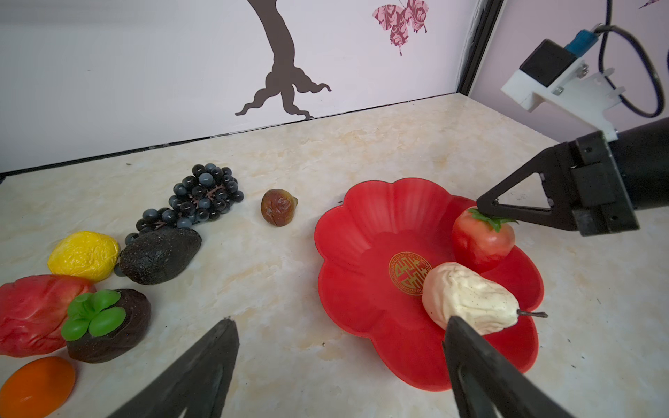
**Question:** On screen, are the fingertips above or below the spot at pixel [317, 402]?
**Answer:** In the photo, the fingertips are above the spot at pixel [317, 402].

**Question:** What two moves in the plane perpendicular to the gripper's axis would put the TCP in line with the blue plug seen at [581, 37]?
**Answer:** The alignment correction needed for the blue plug seen at [581, 37] in the gripper's own frame is 202 millimetres right and 114 millimetres up.

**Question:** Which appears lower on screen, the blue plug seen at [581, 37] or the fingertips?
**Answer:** The fingertips are lower in the shot.

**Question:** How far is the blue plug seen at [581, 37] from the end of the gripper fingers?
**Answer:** Right now, the blue plug seen at [581, 37] is 285 millimetres from the gripper tips.

